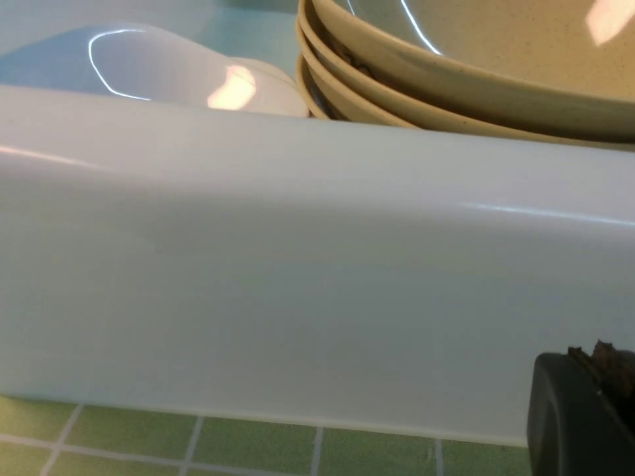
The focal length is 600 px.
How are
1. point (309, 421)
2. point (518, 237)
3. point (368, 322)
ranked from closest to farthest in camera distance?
point (518, 237) → point (368, 322) → point (309, 421)

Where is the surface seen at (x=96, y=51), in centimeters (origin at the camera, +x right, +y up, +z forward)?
(-11.1, 9.4, 31.2)

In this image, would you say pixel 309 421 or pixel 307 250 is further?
pixel 309 421

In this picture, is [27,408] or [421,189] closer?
[421,189]

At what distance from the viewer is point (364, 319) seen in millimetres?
174

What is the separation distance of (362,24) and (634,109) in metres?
0.103

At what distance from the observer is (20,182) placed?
137 mm

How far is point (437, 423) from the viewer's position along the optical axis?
0.224 metres

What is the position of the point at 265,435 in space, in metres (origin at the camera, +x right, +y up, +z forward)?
(-0.020, -0.078, 0.236)

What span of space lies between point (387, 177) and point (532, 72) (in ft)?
0.909

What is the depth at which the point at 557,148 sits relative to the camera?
14.3cm

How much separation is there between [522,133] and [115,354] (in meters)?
0.161

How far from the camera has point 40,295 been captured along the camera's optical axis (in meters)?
0.188

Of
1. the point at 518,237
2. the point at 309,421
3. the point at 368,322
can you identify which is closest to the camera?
the point at 518,237

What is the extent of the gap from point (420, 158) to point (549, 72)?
0.268 m

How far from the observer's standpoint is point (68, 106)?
5.74 inches

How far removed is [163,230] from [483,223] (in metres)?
0.073

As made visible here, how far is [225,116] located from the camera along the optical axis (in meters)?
0.145

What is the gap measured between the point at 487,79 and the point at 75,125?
132mm

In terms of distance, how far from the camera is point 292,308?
0.575 ft

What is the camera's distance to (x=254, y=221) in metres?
0.136

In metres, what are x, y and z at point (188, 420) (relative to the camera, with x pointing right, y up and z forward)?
(-0.051, -0.073, 0.241)

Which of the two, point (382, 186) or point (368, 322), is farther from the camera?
point (368, 322)
